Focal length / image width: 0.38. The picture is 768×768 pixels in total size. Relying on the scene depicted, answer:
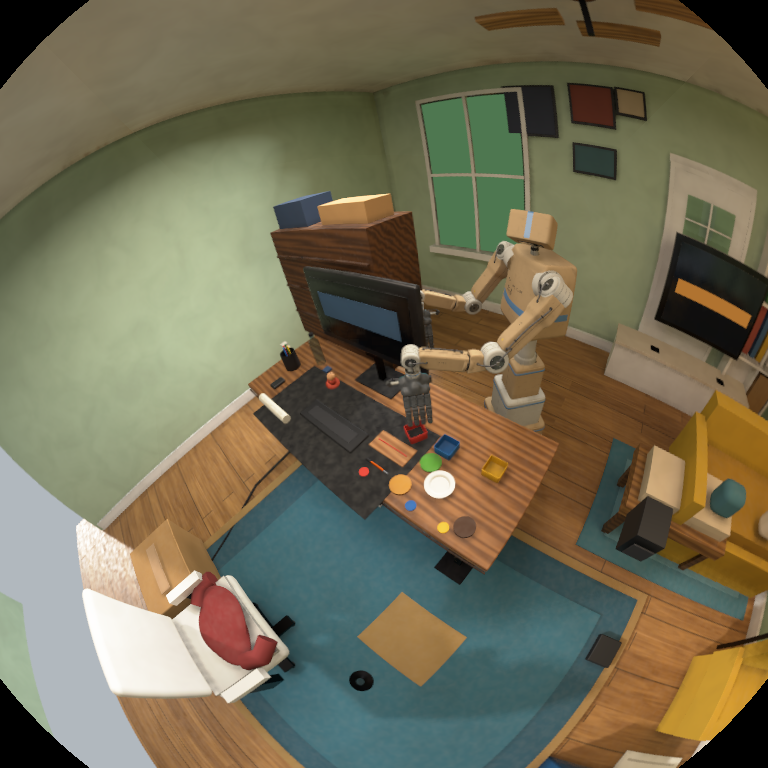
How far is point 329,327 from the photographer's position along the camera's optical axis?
165.4cm

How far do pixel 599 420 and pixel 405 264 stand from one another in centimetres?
206.0

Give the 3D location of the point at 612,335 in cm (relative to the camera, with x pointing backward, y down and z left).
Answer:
(-248.7, -53.2, -250.8)

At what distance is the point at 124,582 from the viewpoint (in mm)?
1465

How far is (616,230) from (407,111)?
261.5cm

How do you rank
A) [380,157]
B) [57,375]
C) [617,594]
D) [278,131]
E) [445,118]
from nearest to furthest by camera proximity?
[617,594]
[57,375]
[278,131]
[445,118]
[380,157]

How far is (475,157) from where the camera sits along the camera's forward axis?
228.7 centimetres

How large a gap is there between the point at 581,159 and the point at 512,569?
326.2 cm

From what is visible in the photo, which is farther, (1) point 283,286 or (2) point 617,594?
(1) point 283,286

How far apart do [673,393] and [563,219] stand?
201.9cm

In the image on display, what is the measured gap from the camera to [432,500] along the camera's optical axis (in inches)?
45.39

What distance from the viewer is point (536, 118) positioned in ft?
5.229

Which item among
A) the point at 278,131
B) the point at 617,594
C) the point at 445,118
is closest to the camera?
the point at 617,594

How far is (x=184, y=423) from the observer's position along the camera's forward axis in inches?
97.76

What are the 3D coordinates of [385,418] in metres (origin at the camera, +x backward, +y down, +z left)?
(-1.528, 0.182, -0.008)

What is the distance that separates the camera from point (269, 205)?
230.8 centimetres

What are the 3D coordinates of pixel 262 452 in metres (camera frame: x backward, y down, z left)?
(-2.441, 0.621, 1.102)

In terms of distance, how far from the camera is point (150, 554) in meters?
1.313

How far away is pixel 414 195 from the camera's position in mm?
3153

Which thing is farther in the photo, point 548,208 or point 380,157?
point 380,157

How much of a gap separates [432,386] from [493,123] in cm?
268.1

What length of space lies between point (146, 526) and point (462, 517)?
9.482 feet

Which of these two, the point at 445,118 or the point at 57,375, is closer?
the point at 57,375
